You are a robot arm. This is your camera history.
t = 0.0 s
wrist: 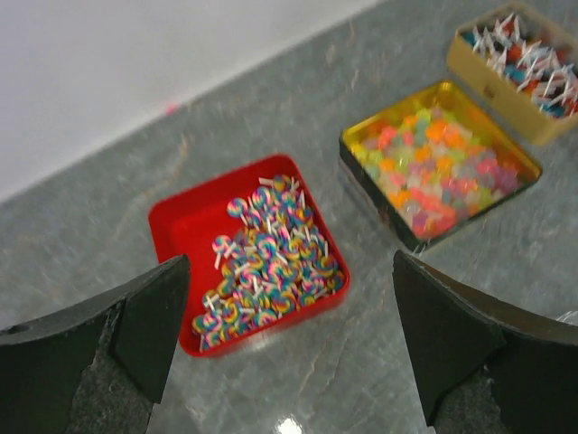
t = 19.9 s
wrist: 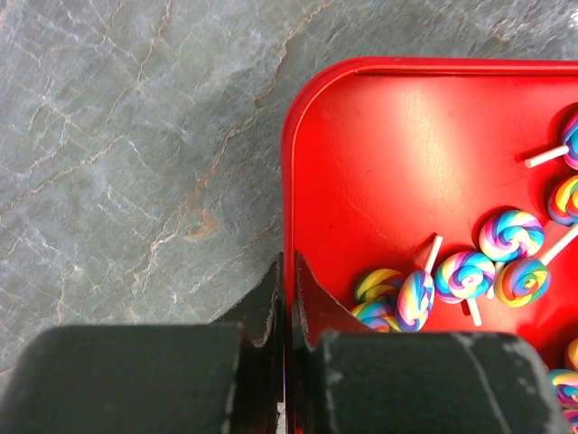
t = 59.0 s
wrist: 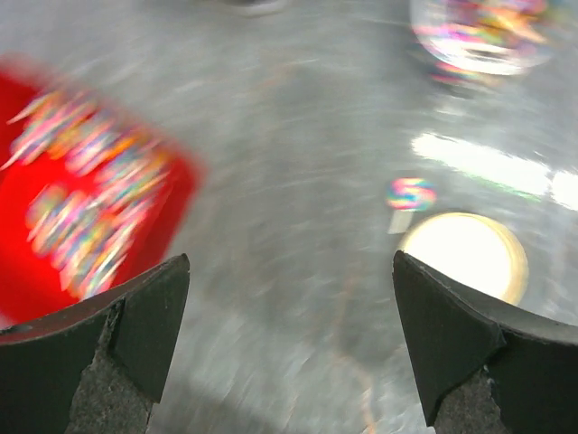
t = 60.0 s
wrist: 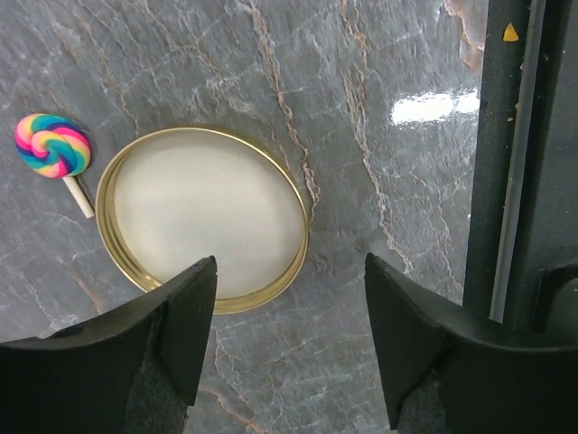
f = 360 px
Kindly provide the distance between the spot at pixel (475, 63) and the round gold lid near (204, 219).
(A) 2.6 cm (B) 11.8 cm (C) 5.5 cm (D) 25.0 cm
B

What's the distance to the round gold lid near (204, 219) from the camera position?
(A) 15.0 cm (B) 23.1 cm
A

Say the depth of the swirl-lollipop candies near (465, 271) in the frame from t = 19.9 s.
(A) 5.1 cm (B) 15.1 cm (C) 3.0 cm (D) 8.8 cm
B

